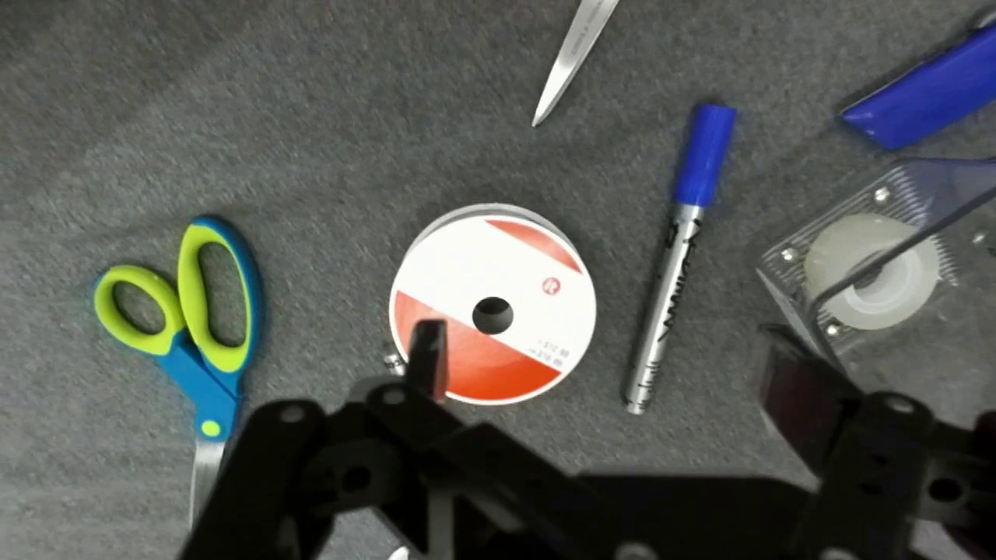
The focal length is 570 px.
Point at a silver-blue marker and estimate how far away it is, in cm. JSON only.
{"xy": [671, 287], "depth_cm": 29.2}
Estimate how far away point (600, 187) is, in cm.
28.6
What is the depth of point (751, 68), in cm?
26.7
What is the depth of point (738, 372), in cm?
32.8
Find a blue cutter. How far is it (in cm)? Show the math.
Location: (925, 90)
Edge pixels: (916, 67), (951, 124)
Apparent span = √((951 - 916)² + (124 - 67)²) = 67 px
Physical span ≈ 3.3 cm
Distance = focal length × physical span / apparent span = 570 × 3.3 / 67 = 28.1 cm
